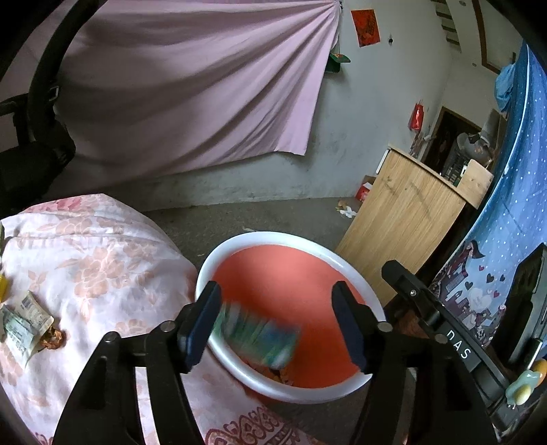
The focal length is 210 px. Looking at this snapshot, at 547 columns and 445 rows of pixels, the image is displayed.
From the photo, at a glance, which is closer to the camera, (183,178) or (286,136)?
(183,178)

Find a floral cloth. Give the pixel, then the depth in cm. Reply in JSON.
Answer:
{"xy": [103, 260], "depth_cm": 16.1}

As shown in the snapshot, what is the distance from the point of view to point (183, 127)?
795 mm

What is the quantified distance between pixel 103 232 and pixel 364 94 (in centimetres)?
187.4

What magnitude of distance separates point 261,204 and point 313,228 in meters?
0.401

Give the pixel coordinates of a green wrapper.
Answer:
(256, 334)

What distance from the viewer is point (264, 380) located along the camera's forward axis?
160 mm

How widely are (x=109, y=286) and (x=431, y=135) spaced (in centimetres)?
437.8

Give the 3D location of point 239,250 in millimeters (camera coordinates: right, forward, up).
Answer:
(-53, 313, -28)

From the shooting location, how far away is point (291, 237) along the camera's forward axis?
376 millimetres

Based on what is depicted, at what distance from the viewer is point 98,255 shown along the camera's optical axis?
16.3 centimetres

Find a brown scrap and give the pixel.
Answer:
[53, 339]

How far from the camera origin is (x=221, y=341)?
0.180 m

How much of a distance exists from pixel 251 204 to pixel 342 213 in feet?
2.805

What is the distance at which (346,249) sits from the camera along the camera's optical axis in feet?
3.316

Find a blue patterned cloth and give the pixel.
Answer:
(506,192)

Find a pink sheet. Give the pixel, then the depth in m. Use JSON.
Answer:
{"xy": [191, 89], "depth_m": 0.705}

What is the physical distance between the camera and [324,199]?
1.904 metres

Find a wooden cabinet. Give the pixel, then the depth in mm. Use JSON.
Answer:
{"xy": [407, 216], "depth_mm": 739}

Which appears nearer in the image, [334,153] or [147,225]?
[147,225]

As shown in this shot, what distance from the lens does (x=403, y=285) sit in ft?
0.442

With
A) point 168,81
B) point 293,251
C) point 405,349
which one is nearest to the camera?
point 405,349

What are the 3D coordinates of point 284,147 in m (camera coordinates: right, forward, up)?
(0.060, 1.224, 0.513)
